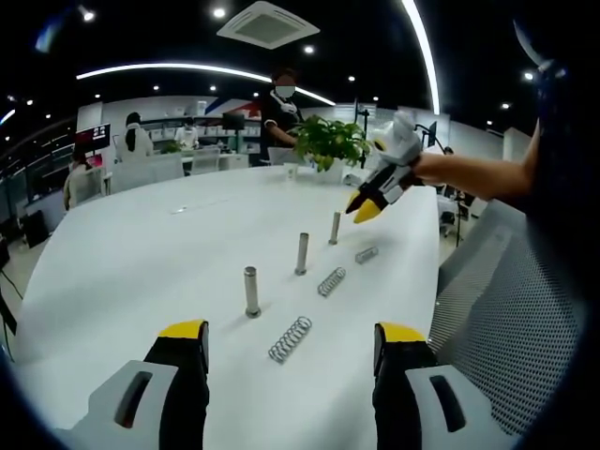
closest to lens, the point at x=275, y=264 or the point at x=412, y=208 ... point at x=275, y=264
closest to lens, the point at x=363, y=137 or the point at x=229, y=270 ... point at x=229, y=270
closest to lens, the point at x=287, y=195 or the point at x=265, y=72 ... point at x=287, y=195
